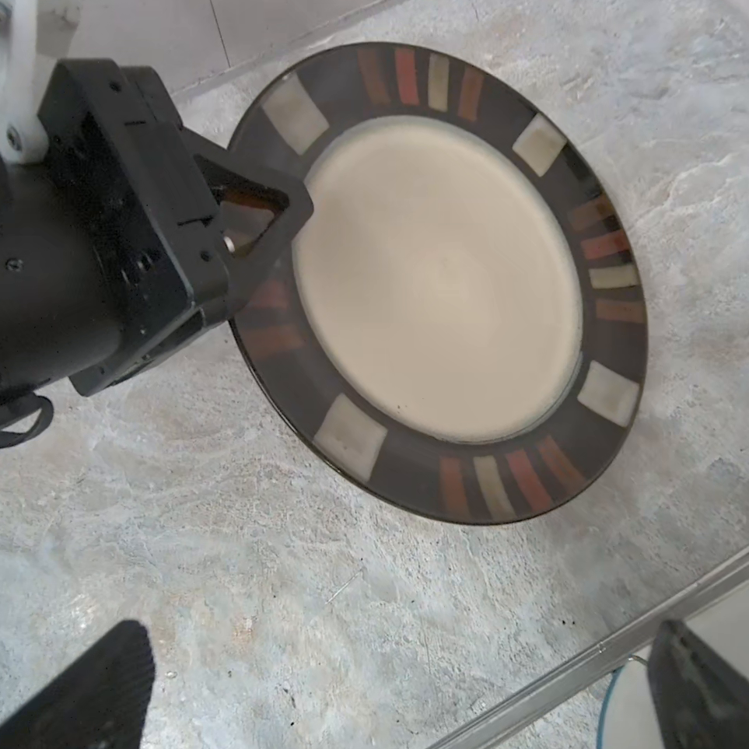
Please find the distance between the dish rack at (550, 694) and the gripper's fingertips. about 22.5 centimetres
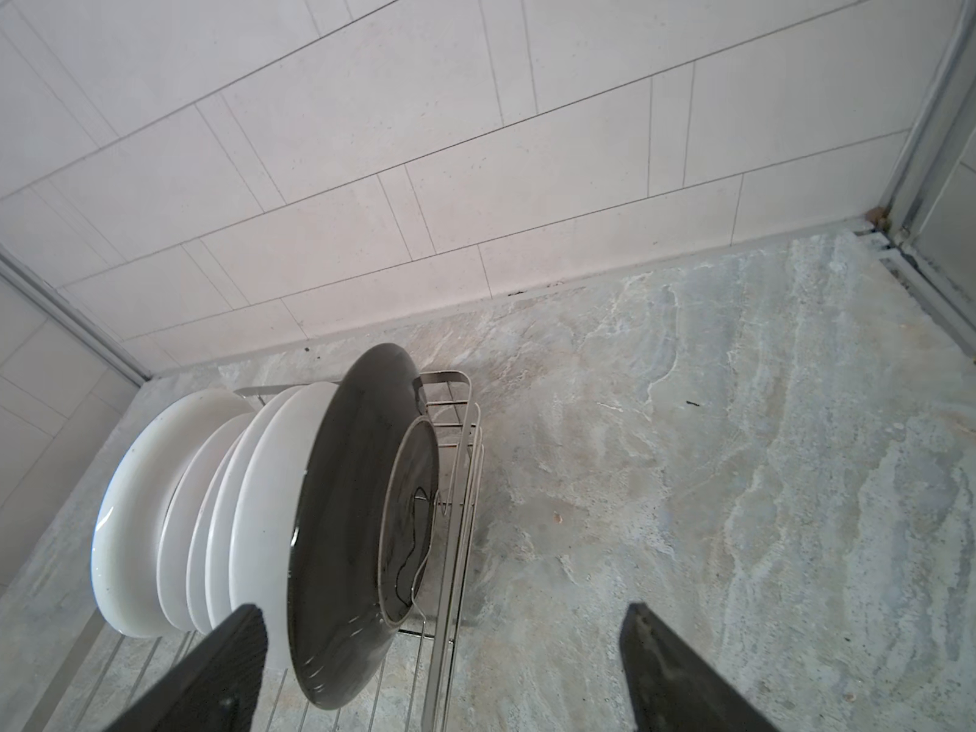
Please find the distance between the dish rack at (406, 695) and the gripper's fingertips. about 30.0 centimetres
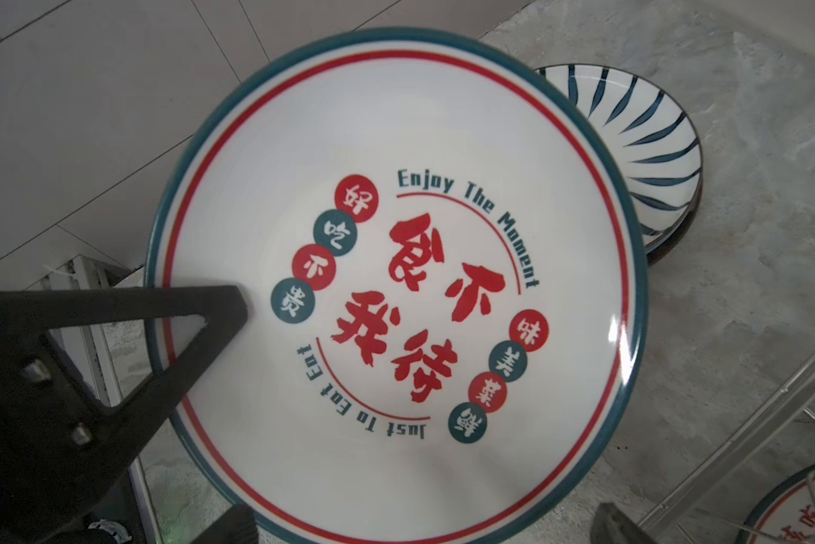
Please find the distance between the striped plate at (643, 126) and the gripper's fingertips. about 35.7 centimetres
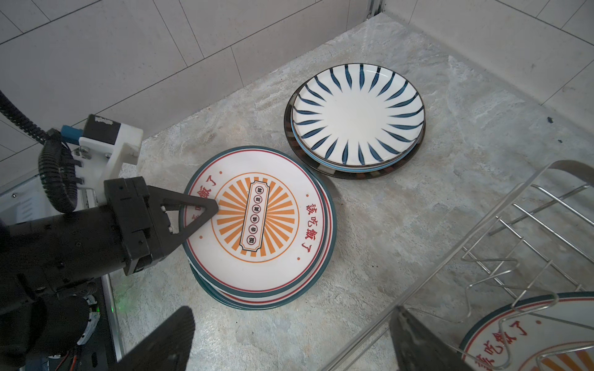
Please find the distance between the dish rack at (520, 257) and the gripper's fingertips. about 33.9 centimetres
